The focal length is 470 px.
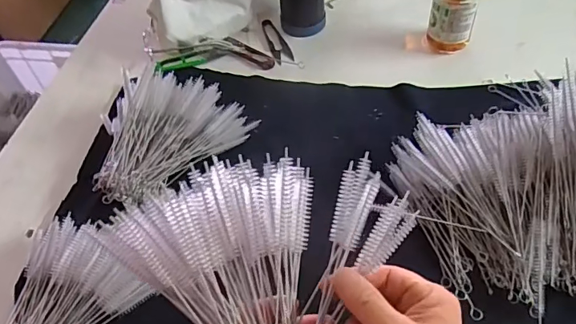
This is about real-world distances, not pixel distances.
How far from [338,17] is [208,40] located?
20.6 cm

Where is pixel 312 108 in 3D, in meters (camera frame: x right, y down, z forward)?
(0.032, -0.070, 0.615)

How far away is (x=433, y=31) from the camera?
2.106ft

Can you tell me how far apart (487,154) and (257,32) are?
0.396 m

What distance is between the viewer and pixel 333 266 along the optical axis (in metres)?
0.326

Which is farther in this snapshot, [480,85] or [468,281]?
[480,85]

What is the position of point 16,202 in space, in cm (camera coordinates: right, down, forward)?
(-31.9, 4.8, 55.3)

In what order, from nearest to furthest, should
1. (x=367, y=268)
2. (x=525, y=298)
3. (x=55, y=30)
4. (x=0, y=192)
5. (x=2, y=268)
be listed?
1. (x=367, y=268)
2. (x=525, y=298)
3. (x=2, y=268)
4. (x=0, y=192)
5. (x=55, y=30)

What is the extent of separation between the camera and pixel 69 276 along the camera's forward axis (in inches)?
17.73

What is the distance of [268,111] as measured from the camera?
0.609 meters

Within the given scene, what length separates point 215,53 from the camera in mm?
695

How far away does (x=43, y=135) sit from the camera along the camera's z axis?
0.604 meters

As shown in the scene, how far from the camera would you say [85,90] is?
2.147ft

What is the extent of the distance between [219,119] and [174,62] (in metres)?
0.170

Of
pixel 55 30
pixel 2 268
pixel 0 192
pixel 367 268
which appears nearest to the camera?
pixel 367 268

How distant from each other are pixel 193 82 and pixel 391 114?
0.247 meters

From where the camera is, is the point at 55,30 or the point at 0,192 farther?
the point at 55,30

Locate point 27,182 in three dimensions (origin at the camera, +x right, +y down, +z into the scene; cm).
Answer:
(-31.5, 2.5, 56.9)

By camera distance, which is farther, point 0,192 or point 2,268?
point 0,192

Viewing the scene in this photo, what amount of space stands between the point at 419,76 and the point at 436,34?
0.068 m

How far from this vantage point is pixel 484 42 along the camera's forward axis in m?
0.668

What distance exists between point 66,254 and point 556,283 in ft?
1.526

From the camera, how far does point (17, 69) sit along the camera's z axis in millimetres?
1117
